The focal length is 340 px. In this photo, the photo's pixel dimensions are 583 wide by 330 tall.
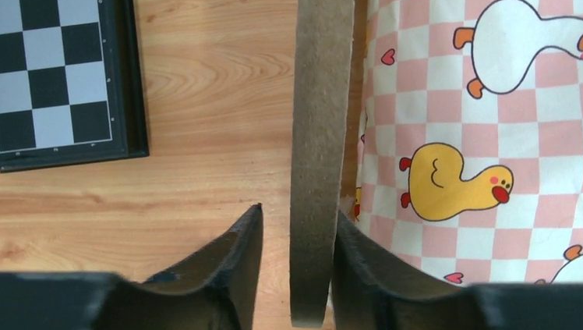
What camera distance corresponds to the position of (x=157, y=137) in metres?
0.341

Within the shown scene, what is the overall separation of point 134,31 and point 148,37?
0.014 metres

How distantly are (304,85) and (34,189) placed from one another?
378mm

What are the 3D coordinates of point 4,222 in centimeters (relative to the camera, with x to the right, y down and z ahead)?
(-29.8, 6.0, 35.1)

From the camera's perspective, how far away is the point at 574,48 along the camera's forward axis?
0.141m

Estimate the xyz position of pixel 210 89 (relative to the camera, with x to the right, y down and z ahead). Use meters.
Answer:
(-0.081, -0.075, 0.338)

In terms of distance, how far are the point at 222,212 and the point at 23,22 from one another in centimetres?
25.0

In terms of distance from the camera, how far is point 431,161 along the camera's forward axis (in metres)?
0.159

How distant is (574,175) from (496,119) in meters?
0.039

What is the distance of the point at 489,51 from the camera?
15.3cm

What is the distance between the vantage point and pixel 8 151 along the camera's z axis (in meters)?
0.311

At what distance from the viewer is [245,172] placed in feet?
1.097

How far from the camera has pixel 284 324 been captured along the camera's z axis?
330mm

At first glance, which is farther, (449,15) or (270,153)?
(270,153)

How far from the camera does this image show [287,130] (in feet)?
1.090

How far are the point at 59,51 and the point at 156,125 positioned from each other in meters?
0.104

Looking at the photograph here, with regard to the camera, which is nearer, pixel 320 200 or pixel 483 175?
pixel 320 200

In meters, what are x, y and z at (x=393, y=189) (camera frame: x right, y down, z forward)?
(0.053, 0.013, 0.174)

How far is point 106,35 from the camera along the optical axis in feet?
1.006

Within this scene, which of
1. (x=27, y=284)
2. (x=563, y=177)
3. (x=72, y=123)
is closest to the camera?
(x=27, y=284)

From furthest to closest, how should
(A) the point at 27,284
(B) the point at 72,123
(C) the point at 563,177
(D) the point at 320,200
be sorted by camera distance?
(B) the point at 72,123 > (C) the point at 563,177 > (D) the point at 320,200 > (A) the point at 27,284

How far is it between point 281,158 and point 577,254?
0.234 meters

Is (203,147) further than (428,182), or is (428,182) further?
(203,147)
